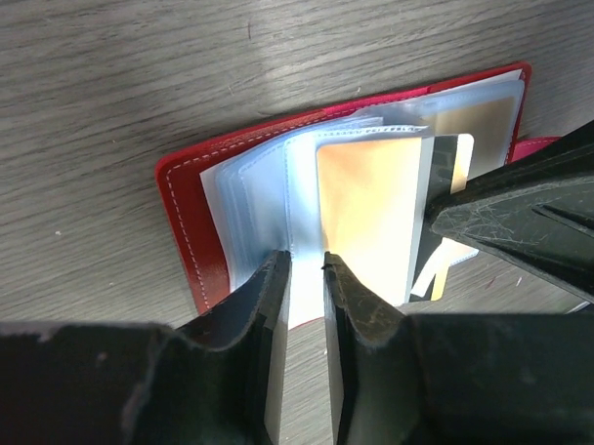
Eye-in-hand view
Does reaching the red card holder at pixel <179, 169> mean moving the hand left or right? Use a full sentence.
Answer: Compared with the jaws, the red card holder at pixel <179, 169> is off to the left.
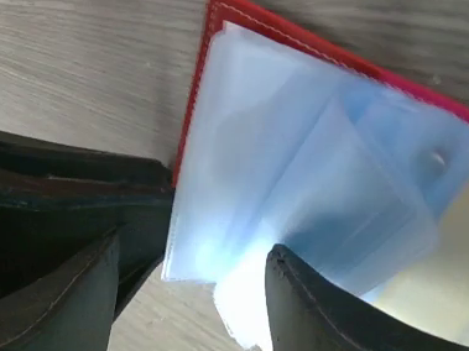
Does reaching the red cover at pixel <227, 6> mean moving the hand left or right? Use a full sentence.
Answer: Compared with the jaws, the red cover at pixel <227, 6> is off to the right.
